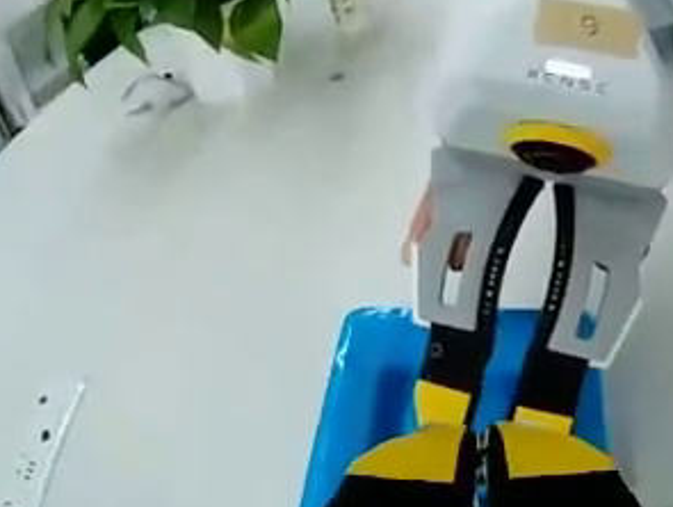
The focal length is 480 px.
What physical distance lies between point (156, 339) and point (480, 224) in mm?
268

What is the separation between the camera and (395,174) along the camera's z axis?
1.309 ft

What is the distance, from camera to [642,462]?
7.41 inches

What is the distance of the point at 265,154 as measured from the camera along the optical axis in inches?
18.72

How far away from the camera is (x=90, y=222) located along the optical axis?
479 millimetres

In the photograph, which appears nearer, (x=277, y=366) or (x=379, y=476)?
(x=379, y=476)

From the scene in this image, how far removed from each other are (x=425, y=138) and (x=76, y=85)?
0.850 metres

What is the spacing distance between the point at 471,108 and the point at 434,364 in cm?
9.4

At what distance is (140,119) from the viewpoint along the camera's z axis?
63.4 centimetres

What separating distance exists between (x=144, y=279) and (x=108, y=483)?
17.5 cm

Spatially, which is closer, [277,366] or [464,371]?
[464,371]

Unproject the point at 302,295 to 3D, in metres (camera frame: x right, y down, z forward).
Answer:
(-0.024, 0.029, 0.332)

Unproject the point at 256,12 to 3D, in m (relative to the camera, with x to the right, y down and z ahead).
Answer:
(-0.096, -0.241, 0.452)

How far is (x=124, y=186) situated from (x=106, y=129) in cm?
20.5

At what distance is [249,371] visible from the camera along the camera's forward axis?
0.300m

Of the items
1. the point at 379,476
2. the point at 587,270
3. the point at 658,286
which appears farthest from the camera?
the point at 658,286

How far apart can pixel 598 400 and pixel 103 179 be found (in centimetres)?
55.7

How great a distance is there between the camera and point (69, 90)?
0.892 metres

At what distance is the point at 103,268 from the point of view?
416 mm

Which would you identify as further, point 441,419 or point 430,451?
point 441,419

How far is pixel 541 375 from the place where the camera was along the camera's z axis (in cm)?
15.2

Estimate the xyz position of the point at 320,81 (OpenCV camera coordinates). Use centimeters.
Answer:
(-2.6, -20.8, 56.6)

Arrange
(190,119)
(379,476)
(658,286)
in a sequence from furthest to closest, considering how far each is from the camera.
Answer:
(190,119)
(658,286)
(379,476)
